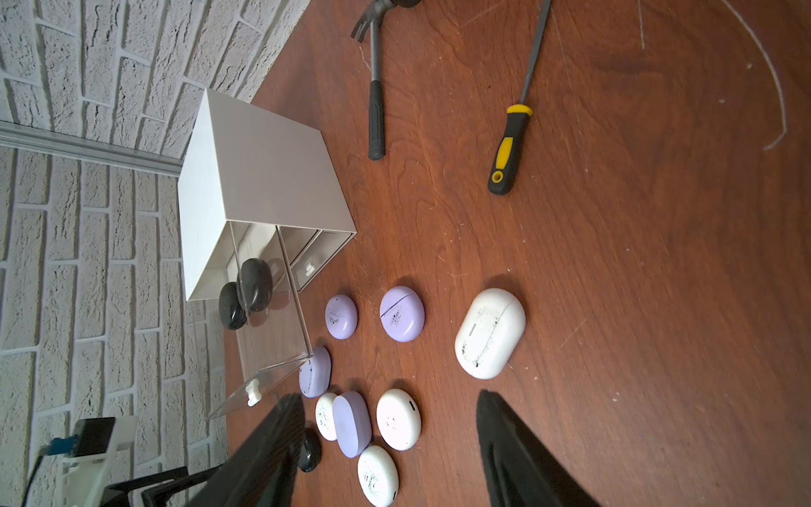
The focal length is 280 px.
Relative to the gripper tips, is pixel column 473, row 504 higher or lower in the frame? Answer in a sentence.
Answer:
In the frame, pixel column 473, row 504 appears lower than the gripper tips.
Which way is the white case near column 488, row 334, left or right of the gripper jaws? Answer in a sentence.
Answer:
To center on the white case near column 488, row 334, the arm must translate right.
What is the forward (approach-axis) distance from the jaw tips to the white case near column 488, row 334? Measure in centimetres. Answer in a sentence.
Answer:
For the fingertips to be even with the white case near column 488, row 334, the arm must advance 9.3 centimetres.
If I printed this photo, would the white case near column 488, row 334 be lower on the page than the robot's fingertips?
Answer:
No.
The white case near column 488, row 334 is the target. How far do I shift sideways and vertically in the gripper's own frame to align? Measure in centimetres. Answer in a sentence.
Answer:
The in-plane displacement from the gripper axis to the white case near column 488, row 334 amounts to 6.8 centimetres to the right and 5.4 centimetres down.
